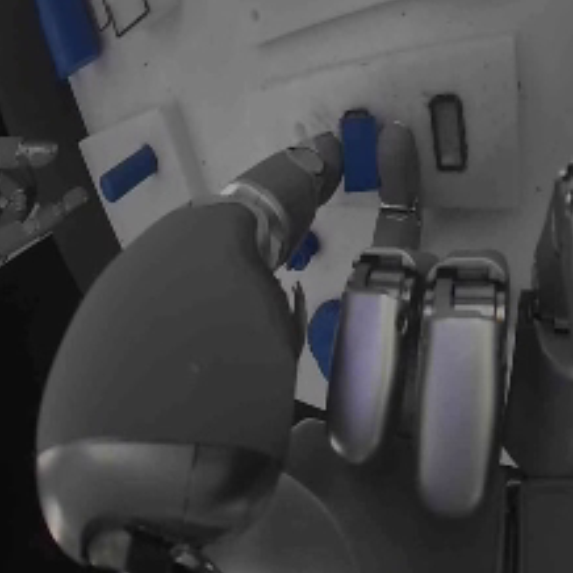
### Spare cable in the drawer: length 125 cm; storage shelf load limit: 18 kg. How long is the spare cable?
125 cm

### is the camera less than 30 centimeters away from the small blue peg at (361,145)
yes

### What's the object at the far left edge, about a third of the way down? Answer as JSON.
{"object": "part of another robotic hand, with its fingers showing"}

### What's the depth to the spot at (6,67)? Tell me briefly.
Approximately 39 centimeters.

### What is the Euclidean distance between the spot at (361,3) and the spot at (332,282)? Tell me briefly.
Roughly 13 centimeters in a straight line.

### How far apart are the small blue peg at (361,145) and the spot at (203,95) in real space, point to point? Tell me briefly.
Approximately 11 centimeters.

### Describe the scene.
A grey and metallic robotic hand reaches over a light work surface, with its thumb and a finger on either side of a blue piece. Pale boards and several other blue pieces lie around it, and part of a second robotic hand shows at the left. Most of the picture looks grey apart from the blue items.

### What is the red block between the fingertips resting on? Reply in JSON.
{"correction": "The block between the fingertips is blue, not red", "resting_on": "a pale board"}

